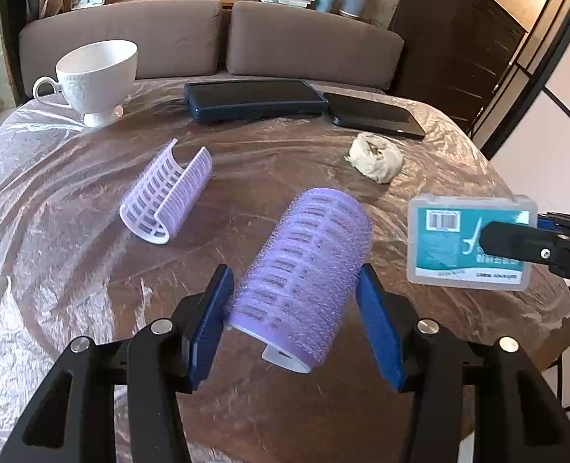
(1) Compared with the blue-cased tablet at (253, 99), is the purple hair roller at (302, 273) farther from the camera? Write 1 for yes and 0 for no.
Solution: 0
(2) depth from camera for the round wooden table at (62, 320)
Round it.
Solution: Somewhere near 13 cm.
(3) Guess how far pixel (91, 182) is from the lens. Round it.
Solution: I'd say 19 cm.
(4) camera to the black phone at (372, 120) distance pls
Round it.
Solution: The camera is 32 cm from the black phone at (372, 120).
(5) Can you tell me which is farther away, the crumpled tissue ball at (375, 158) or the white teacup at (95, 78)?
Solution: The crumpled tissue ball, I'd say.
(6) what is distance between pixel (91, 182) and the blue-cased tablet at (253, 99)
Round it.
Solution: approx 18 cm
